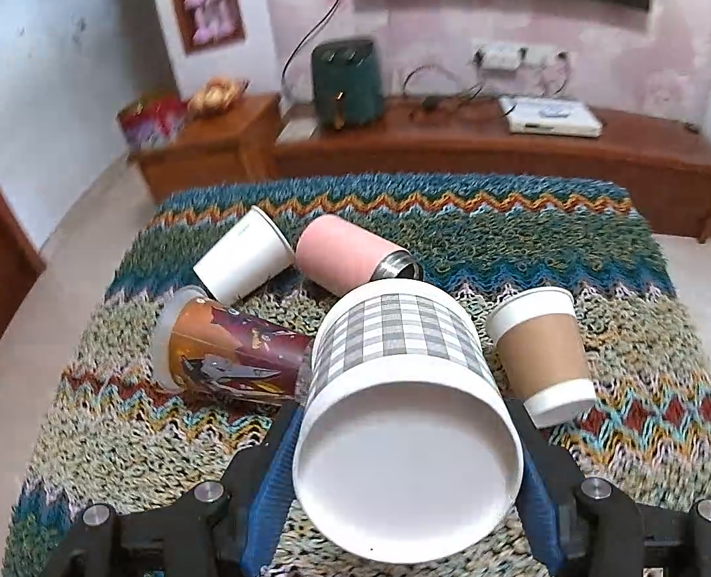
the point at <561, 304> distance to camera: 259 millimeters
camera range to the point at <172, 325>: 284 millimeters
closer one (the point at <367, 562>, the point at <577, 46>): The point at <367, 562>
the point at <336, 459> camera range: 84 millimeters
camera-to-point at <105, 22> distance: 1817 millimeters
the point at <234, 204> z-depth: 531 millimeters
